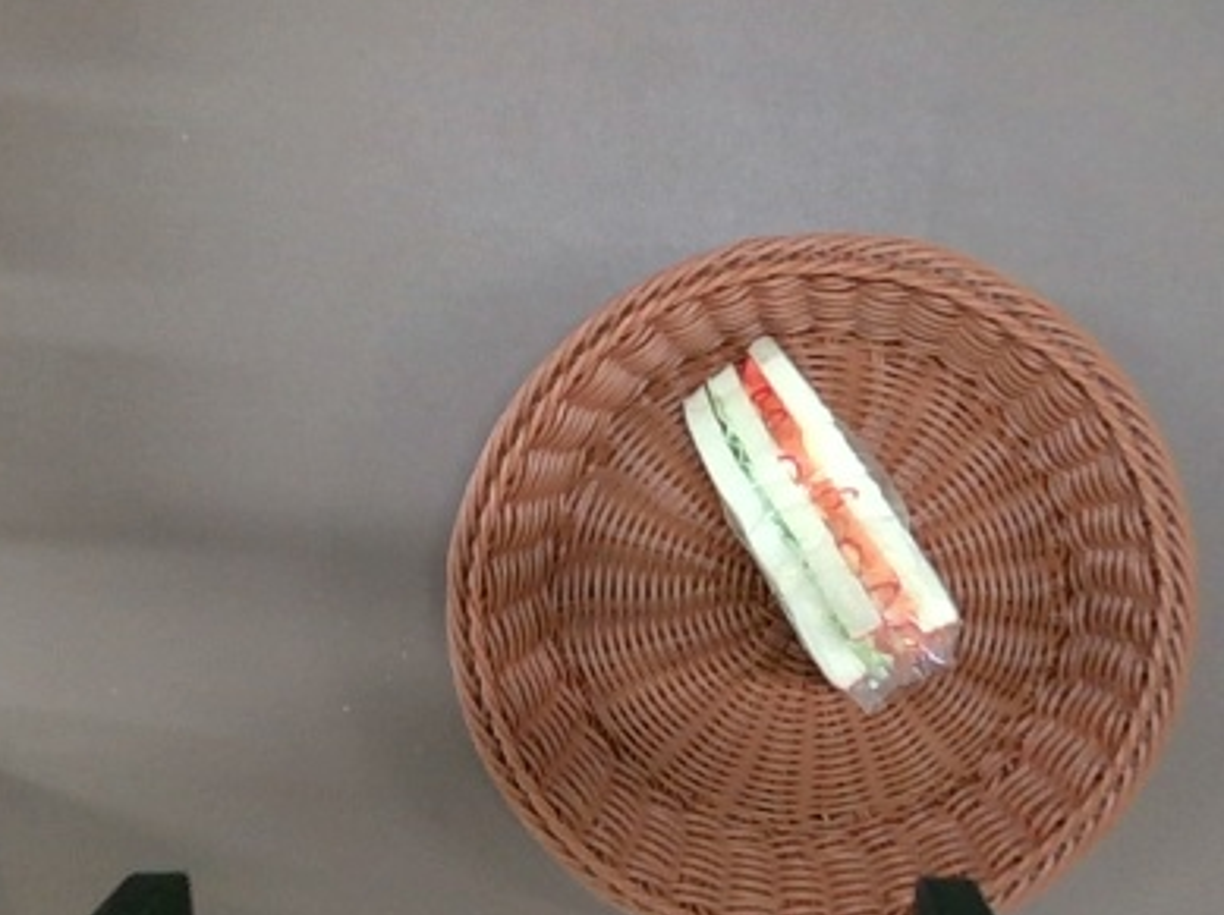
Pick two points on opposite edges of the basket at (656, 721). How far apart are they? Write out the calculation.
Actual size ≈ 29.1 cm
Opposite edges: (451, 597), (1194, 597)
Apparent size = 1194 - 451 = 743 px
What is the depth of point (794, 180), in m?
0.513
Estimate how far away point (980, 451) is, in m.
0.511
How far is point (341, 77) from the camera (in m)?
0.509
